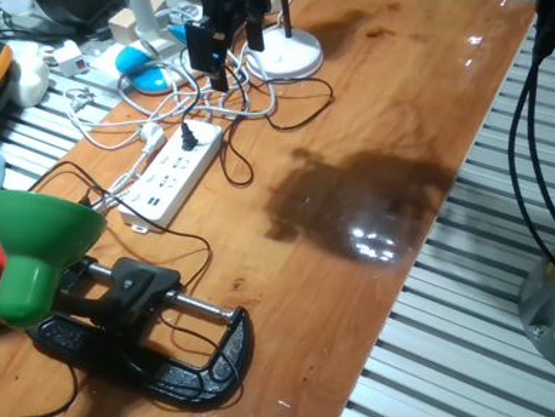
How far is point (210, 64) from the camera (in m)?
0.759
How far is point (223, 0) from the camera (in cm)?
73.1
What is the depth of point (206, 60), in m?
0.752
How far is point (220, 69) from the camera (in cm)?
78.6
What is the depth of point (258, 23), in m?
0.832
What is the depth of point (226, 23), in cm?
76.4
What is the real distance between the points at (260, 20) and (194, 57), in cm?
11.7
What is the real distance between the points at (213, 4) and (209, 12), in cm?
1.3
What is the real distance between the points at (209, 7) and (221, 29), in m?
0.031
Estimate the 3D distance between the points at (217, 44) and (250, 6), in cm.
6.4
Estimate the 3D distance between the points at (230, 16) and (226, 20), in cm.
0.7
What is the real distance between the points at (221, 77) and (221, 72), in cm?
0.9
